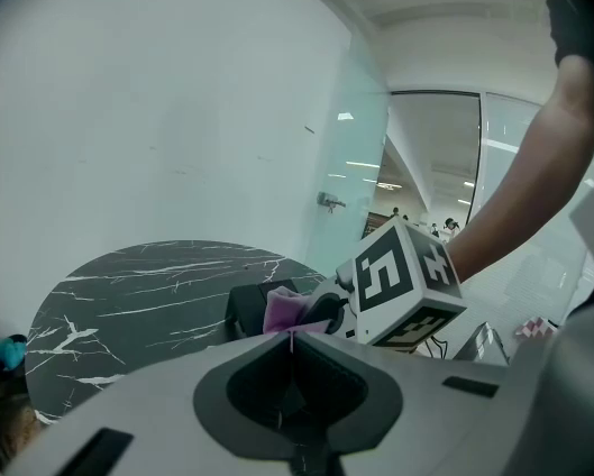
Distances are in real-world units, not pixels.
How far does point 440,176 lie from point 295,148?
4836mm

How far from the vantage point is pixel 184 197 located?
1.985 feet

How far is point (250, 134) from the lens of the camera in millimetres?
728

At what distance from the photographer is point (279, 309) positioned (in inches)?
8.15

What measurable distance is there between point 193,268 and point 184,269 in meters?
0.027

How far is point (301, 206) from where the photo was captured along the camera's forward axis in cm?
104.6

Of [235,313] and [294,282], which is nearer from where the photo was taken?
[235,313]

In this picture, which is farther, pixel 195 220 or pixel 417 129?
pixel 417 129

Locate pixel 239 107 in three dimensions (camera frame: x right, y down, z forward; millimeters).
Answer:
(-253, -602, 653)

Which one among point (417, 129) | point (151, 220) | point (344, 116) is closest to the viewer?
point (151, 220)

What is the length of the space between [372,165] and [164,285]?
171.5 cm

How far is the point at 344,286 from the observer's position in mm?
157

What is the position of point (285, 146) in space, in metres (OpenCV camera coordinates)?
(-0.058, -0.501, 0.872)

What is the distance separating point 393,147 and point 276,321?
299.7 centimetres

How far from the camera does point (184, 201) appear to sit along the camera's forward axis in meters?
0.608

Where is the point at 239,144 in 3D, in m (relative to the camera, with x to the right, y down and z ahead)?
(-0.257, -0.433, 0.706)

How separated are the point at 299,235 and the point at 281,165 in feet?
1.447

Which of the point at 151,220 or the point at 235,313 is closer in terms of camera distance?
the point at 235,313

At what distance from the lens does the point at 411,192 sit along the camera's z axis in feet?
12.530

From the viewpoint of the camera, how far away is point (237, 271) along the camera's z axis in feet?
1.652

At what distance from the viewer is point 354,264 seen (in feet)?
0.491

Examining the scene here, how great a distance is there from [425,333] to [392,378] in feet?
0.265

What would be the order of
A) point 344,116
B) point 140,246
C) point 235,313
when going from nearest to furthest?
point 235,313 < point 140,246 < point 344,116
